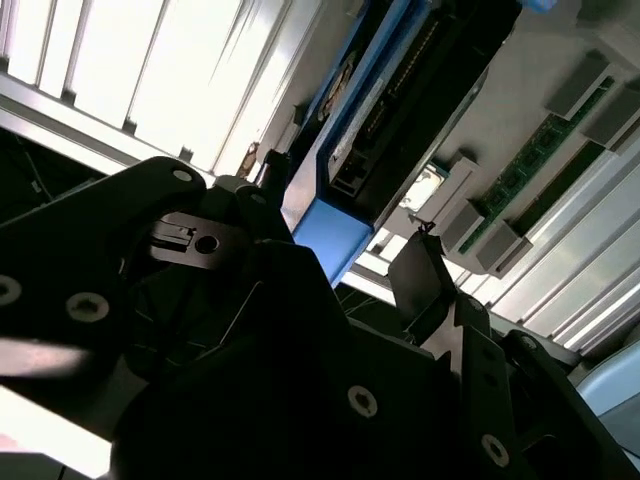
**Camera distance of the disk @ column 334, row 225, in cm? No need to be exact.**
12 cm.

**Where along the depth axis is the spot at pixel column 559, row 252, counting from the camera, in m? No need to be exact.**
0.32 m.

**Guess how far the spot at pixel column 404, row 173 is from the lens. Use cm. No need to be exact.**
12 cm.

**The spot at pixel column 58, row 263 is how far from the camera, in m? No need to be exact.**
0.06 m.

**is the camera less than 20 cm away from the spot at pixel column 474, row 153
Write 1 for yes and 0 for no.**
0

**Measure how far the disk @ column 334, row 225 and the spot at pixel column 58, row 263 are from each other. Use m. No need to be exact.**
0.07 m.

